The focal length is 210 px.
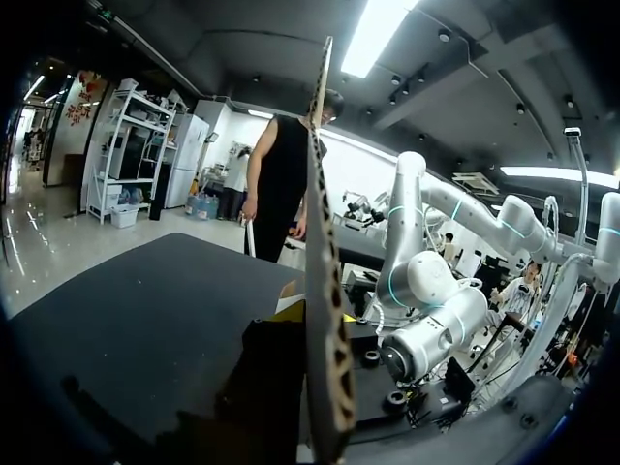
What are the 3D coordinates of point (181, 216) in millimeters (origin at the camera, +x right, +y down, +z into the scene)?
(-2369, -198, 3190)

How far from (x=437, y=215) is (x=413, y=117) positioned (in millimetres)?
3322

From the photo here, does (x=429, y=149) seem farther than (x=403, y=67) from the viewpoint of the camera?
Yes

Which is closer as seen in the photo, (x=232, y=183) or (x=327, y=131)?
(x=232, y=183)

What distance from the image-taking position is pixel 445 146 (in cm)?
404.7

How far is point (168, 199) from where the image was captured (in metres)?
3.19

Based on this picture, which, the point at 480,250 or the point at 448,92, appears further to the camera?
the point at 480,250

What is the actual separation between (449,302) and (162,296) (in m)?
0.55

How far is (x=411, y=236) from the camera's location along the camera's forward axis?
1.245 ft

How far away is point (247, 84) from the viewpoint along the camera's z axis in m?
3.87

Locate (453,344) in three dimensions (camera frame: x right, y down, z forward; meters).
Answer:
(0.228, 0.188, 0.229)

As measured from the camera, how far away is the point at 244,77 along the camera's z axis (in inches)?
144.23

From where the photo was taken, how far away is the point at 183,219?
3088 mm

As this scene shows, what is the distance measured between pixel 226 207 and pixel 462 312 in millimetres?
4252

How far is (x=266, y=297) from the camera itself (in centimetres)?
49.1

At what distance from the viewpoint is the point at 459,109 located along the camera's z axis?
94.11 inches

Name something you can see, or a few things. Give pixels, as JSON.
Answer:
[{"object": "panel", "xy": [325, 290]}]

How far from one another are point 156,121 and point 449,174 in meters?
6.70
